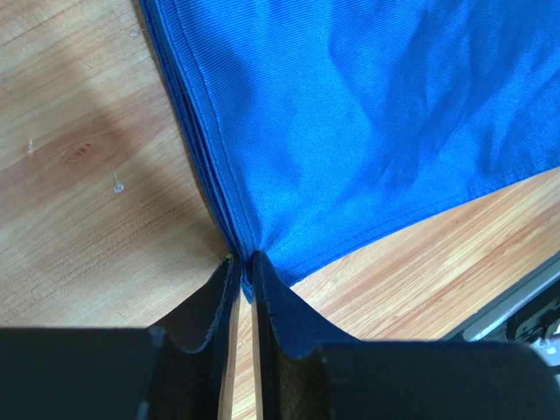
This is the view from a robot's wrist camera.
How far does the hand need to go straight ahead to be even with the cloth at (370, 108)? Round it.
4 cm
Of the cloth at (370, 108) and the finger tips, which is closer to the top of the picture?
the cloth at (370, 108)
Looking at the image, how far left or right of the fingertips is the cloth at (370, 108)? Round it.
5 cm to the right
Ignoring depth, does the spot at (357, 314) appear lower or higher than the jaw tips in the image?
lower
